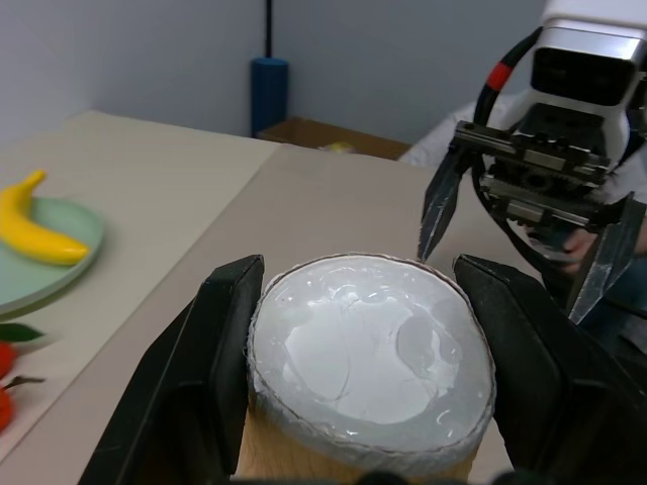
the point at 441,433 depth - 65 mm
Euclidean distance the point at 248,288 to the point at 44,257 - 379 mm
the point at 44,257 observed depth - 375 mm
